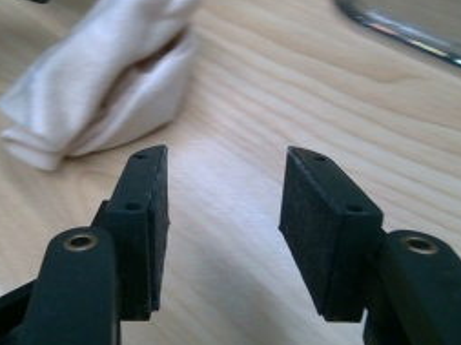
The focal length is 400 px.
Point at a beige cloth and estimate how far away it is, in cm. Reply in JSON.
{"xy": [99, 90], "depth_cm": 14.2}
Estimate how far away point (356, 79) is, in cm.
17.4
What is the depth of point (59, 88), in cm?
14.0
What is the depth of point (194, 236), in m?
0.14
